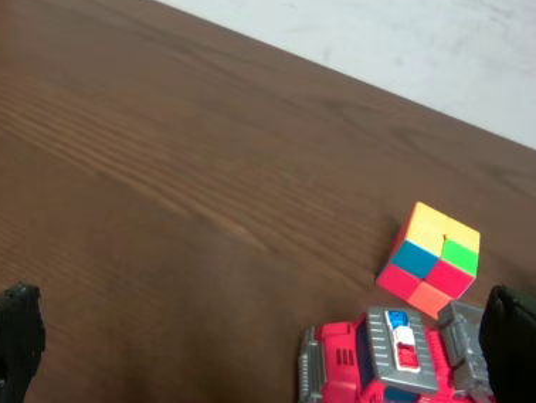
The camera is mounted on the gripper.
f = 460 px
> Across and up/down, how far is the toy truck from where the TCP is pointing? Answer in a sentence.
To line the gripper up with the toy truck, it should move 5.5cm to the right and 10.4cm down.
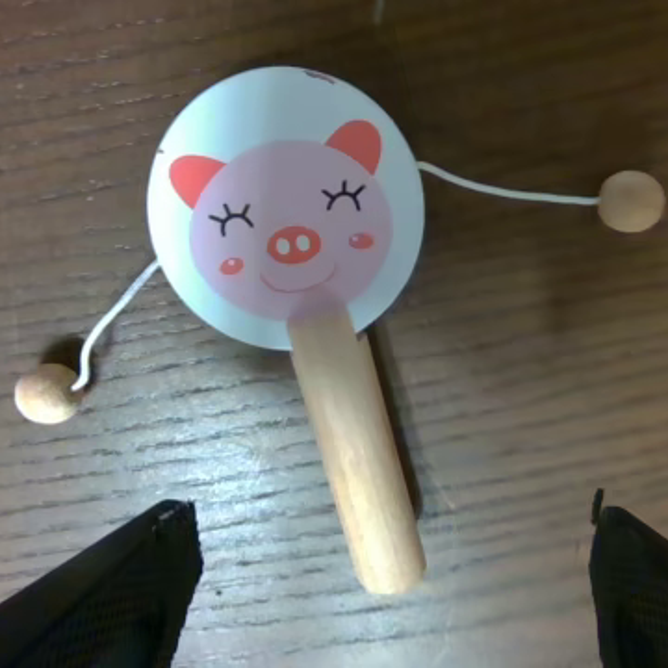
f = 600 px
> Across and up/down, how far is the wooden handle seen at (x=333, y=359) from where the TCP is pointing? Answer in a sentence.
To line the gripper up with the wooden handle, it should move 1.0cm to the left and 2.0cm up.
